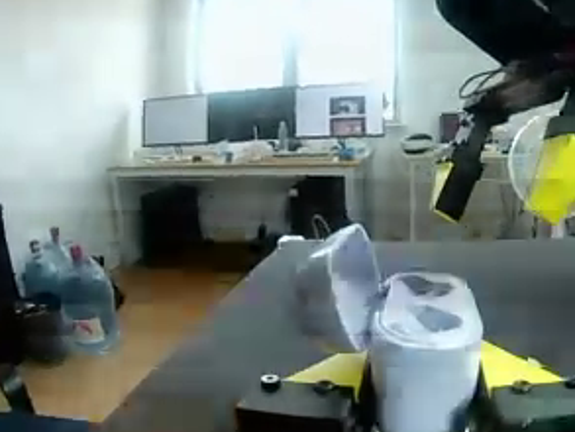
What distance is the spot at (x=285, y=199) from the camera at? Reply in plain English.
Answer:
9.6 feet from the camera.
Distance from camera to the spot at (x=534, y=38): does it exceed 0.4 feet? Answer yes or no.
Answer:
Yes
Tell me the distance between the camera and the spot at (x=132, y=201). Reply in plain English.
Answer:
Around 9.5 feet.
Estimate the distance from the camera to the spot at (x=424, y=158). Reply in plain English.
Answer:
7.0 feet from the camera.
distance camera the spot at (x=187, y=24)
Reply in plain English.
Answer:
About 9.8 feet.
